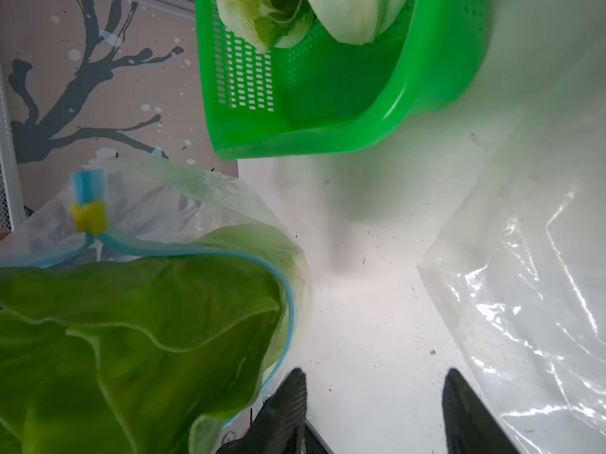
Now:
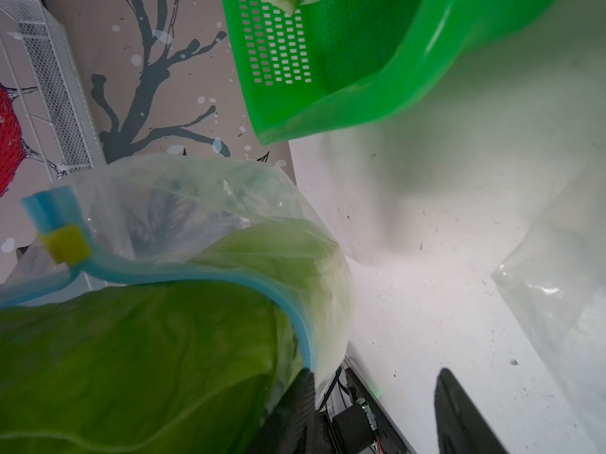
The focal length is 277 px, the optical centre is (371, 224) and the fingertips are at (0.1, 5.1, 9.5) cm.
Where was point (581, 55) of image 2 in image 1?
[492, 127]
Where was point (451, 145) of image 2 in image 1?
[393, 180]
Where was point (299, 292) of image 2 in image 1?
[287, 271]
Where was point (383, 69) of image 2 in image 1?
[358, 119]
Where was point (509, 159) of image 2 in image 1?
[434, 193]
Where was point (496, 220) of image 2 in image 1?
[423, 238]
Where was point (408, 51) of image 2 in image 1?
[376, 113]
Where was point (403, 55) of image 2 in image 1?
[373, 114]
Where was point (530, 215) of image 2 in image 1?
[440, 229]
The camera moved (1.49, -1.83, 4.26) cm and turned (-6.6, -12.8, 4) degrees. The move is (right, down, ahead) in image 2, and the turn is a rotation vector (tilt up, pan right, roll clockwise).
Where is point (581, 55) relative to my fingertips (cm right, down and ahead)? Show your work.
In image 1: (492, 127)
Lens distortion: small
With the camera's turn undone = (492, 127) rotated by (6.6, 12.8, -4) degrees = (575, 60)
Shift in x = 575 - 581 = -6 px, too small to triangulate
Depth ≈ 12.1 cm
Right of the camera ≈ 9.2 cm
Down from the camera ≈ -6.9 cm
Offset = (right, down, depth) - fingertips = (9.2, -6.9, 12.1) - (0.1, 5.1, 9.5) = (9.1, -12.0, 2.6) cm
Would the fingertips close on that exact spot? no
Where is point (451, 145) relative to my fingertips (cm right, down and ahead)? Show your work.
In image 1: (393, 180)
Lens distortion: small
With the camera's turn undone = (393, 180) rotated by (6.6, 12.8, -4) degrees = (454, 140)
Shift in y = 140 - 145 = -5 px, too small to triangulate
Depth ≈ 19.7 cm
Right of the camera ≈ 5.7 cm
Down from the camera ≈ -5.3 cm
Offset = (right, down, depth) - fingertips = (5.7, -5.3, 19.7) - (0.1, 5.1, 9.5) = (5.6, -10.4, 10.2) cm
Would the fingertips close on that exact spot? no
